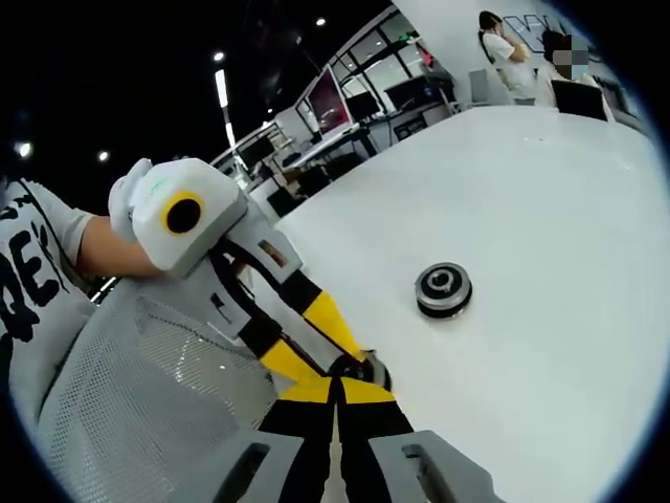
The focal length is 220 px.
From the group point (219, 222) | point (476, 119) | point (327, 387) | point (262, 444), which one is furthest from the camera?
point (476, 119)

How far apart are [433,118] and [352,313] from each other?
2359 mm

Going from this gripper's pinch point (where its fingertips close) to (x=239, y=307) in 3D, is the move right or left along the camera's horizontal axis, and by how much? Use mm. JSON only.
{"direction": "left", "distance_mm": 67}

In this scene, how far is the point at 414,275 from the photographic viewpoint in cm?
19.0

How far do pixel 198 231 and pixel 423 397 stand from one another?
0.170 m

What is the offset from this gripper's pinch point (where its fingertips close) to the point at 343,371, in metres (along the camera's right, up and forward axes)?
(0.000, -0.006, 0.007)

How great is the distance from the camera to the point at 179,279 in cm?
13.2

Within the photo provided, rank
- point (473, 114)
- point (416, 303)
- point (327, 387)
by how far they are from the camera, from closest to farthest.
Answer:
point (327, 387) < point (416, 303) < point (473, 114)

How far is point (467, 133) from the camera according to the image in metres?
0.423

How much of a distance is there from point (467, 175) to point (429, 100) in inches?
93.27

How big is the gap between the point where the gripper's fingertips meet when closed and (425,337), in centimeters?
6.1

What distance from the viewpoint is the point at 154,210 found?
9.0cm

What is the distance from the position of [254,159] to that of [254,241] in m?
3.505

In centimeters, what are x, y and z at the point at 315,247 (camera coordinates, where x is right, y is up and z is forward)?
(-3.2, 2.9, 33.1)

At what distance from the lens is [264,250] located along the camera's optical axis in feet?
0.462

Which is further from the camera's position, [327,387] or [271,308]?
[271,308]

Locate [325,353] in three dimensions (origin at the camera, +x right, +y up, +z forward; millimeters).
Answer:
(-10, -72, 175)

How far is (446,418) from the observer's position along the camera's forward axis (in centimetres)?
9.2

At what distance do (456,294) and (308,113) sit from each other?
547.7 centimetres

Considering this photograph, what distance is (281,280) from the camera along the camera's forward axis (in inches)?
5.35

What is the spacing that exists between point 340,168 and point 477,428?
2419 mm

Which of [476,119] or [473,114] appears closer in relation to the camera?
[476,119]

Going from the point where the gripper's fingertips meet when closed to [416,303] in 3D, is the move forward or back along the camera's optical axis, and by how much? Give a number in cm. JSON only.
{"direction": "forward", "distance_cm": 4.1}

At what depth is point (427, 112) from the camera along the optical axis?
167.1 cm

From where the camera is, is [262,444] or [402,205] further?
[402,205]

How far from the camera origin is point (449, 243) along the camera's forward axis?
194mm

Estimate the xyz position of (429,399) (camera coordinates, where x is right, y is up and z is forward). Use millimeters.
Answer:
(55, -79, 106)
